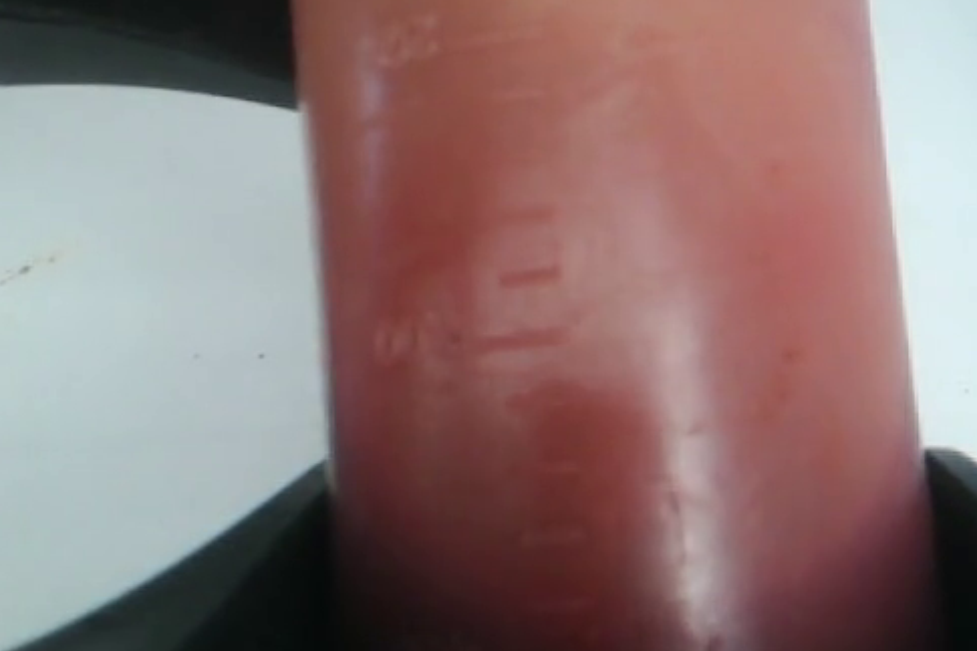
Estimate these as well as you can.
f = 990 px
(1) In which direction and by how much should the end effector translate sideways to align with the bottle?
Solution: Something like 0.1 cm left.
